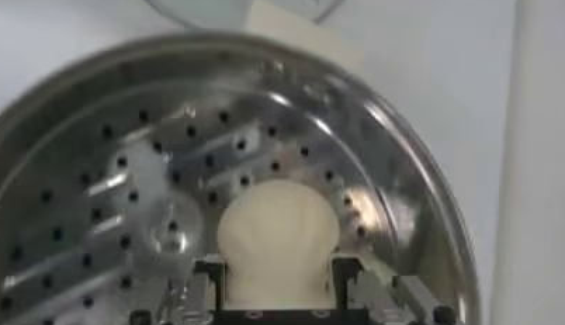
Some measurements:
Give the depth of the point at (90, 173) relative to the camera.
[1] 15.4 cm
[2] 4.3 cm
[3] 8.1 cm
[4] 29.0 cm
4
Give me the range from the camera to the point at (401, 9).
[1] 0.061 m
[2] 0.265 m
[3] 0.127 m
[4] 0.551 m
4
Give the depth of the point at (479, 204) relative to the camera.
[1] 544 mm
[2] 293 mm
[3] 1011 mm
1
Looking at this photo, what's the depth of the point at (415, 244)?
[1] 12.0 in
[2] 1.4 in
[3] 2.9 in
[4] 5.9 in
1
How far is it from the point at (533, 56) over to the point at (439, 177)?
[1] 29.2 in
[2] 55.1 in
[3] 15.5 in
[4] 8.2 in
3
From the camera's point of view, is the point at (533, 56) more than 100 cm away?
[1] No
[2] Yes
1
